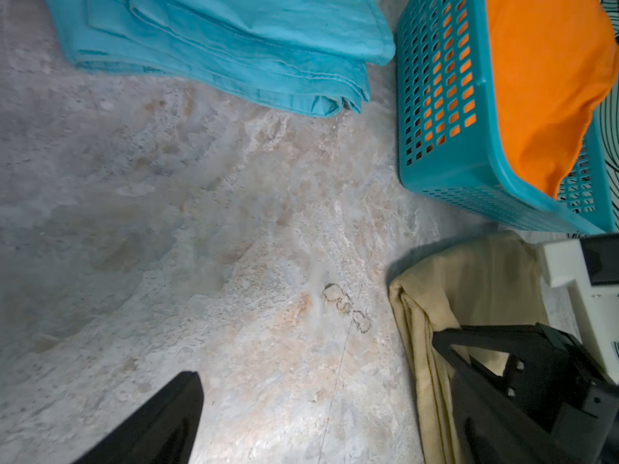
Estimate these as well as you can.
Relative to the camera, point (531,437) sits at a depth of 5.9 cm.
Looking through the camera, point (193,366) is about 15.1 cm away.
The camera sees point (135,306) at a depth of 14.3 cm.
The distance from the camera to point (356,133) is 24.1 cm.
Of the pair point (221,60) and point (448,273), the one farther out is point (448,273).
